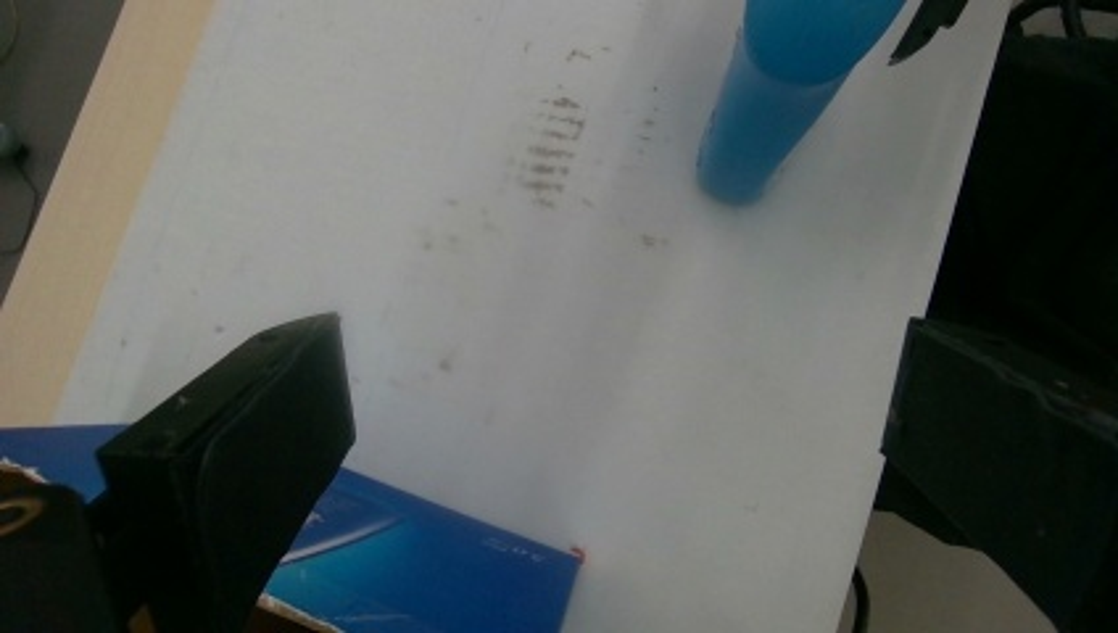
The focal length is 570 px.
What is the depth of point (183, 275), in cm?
37.8
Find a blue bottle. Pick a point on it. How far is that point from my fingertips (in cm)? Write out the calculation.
Where the fingertips would meet: at (608, 355), depth ≈ 11.4 cm
Blue bottle: at (805, 38), depth ≈ 19.1 cm
Ahead = object depth − fingertip depth = 19.1 − 11.4 = 7.7 cm
Right of the fingertips ≈ 7.3 cm
Down from the fingertips ≈ -10.1 cm
Distance = √(ahead² + right² + down²) = √(7.7² + 7.3² + (-10.1)²) = 14.6 cm
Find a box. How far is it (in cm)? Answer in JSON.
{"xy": [394, 568], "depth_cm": 24.2}
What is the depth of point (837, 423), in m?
0.32
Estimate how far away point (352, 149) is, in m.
0.38
